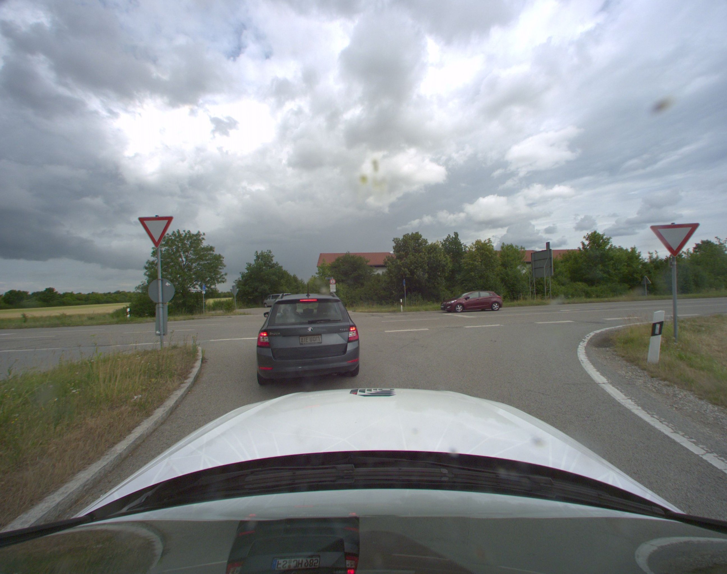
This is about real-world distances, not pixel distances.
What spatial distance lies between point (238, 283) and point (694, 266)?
205 ft

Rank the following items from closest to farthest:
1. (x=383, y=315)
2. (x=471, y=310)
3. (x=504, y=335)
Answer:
(x=504, y=335), (x=383, y=315), (x=471, y=310)

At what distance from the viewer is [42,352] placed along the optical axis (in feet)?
26.0

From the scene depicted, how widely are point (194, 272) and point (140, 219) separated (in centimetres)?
2829

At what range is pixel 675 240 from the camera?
6.16 meters

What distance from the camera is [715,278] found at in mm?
36233

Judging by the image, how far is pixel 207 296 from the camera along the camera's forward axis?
91.9 feet

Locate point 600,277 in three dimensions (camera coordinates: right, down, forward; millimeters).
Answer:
(29896, -1021, 35119)

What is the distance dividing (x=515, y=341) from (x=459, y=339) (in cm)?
142

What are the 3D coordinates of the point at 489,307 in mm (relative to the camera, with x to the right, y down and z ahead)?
(8219, 1475, 18568)

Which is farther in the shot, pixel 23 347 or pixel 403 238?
pixel 403 238

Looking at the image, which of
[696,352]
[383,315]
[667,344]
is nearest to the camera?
[667,344]

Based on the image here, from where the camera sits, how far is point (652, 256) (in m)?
38.2

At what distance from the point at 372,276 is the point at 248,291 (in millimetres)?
19219

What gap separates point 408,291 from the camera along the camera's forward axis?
31.4 metres

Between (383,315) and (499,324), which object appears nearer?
(499,324)

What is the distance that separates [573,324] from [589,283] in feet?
110

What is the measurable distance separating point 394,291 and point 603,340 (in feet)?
74.5

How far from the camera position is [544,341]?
7.07 metres

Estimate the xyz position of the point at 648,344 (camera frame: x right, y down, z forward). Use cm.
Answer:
(620, 128, 602)

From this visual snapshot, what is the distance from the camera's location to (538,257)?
25.7m

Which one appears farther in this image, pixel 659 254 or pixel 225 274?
pixel 659 254

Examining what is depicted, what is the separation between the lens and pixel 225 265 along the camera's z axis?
30.1 metres
